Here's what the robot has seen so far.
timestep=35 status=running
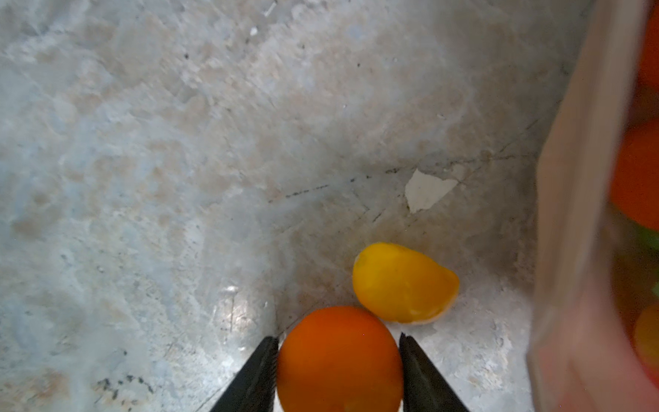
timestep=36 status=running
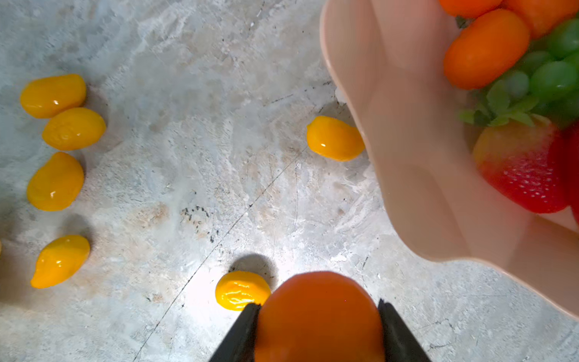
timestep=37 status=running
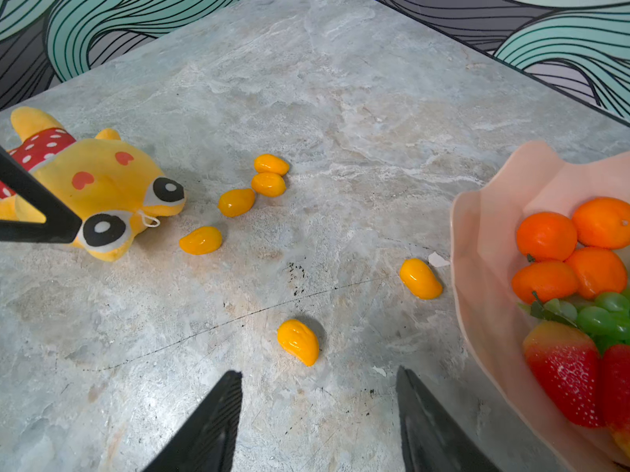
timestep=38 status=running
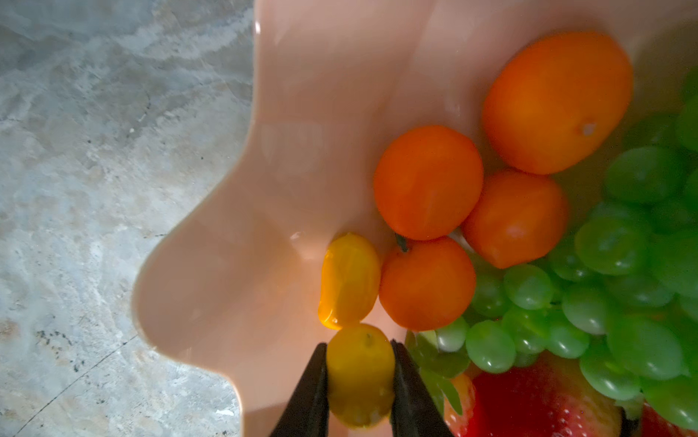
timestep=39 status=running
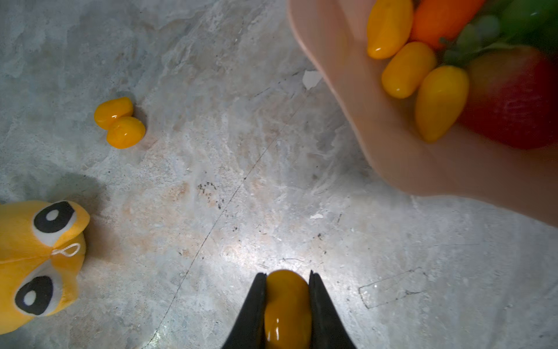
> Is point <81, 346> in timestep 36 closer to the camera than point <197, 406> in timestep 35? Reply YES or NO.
NO
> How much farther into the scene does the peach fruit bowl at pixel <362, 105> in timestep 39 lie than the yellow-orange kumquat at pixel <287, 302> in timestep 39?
Roughly 45 millimeters
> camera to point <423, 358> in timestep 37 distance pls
Roughly 224 millimeters
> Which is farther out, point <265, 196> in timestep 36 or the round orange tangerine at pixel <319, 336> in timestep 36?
Point <265, 196> in timestep 36
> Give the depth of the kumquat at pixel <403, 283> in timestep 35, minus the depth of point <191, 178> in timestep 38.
-52 millimeters
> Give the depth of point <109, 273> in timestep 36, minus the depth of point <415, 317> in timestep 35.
131 millimeters
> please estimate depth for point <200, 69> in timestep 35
Roughly 84 millimeters
